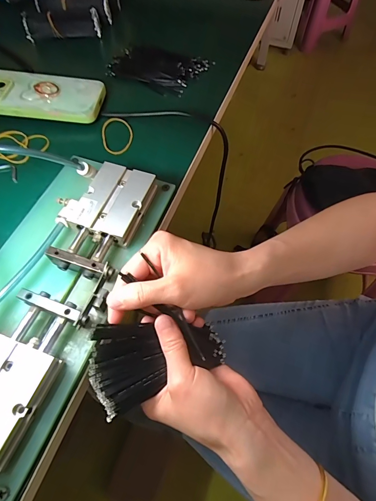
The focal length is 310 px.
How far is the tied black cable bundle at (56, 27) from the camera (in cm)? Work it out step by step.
Endpoints: (23, 27), (100, 22)
Real size ≈ 11.3 cm
Size in the image = sqrt((100 - 23)^2 + (27 - 22)^2) = 77 px
Depth = focal length * real size / size in the image = 310 * 11.3 / 77 = 45.5 cm
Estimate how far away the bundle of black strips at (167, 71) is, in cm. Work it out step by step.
Endpoints: (107, 73), (214, 63)
Real size ≈ 14.6 cm
Size in the image = sqrt((214 - 107)^2 + (73 - 63)^2) = 107 px
Depth = focal length * real size / size in the image = 310 * 14.6 / 107 = 42.3 cm
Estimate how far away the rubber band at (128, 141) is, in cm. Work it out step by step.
Endpoints: (117, 117), (117, 155)
Real size ≈ 4.5 cm
Size in the image = 155 - 117 = 38 px
Depth = focal length * real size / size in the image = 310 * 4.5 / 38 = 36.7 cm
